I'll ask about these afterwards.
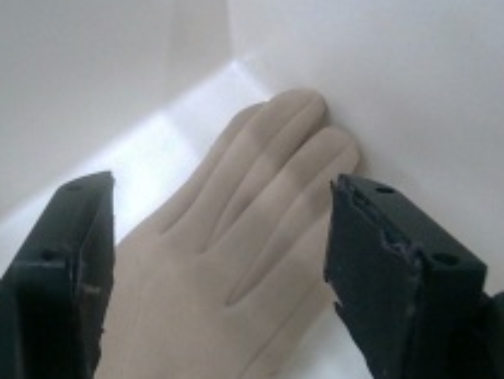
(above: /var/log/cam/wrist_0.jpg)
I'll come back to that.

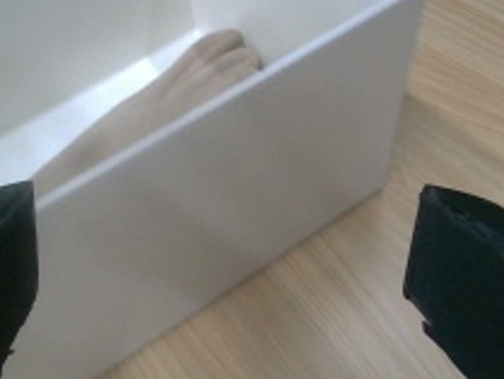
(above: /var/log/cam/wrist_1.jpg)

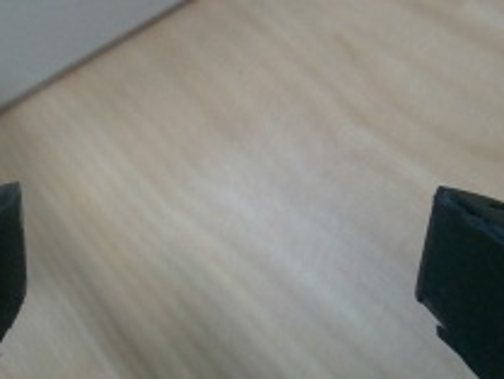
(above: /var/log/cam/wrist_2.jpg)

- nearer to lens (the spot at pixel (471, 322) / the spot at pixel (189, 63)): The spot at pixel (471, 322)
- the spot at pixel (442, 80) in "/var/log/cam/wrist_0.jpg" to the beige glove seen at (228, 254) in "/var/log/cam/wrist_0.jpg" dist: 0.094 metres
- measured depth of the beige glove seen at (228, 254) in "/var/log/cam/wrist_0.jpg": 0.203 metres
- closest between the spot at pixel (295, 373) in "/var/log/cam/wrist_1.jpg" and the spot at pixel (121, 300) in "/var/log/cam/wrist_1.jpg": The spot at pixel (121, 300) in "/var/log/cam/wrist_1.jpg"
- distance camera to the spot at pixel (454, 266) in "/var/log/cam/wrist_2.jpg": 0.095 metres
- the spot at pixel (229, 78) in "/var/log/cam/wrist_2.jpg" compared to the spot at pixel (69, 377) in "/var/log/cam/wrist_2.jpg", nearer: The spot at pixel (69, 377) in "/var/log/cam/wrist_2.jpg"
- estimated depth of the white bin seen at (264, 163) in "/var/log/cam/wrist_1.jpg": 0.232 metres
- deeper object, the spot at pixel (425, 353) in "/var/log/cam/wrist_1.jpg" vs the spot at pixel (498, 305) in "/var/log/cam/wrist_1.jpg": The spot at pixel (425, 353) in "/var/log/cam/wrist_1.jpg"
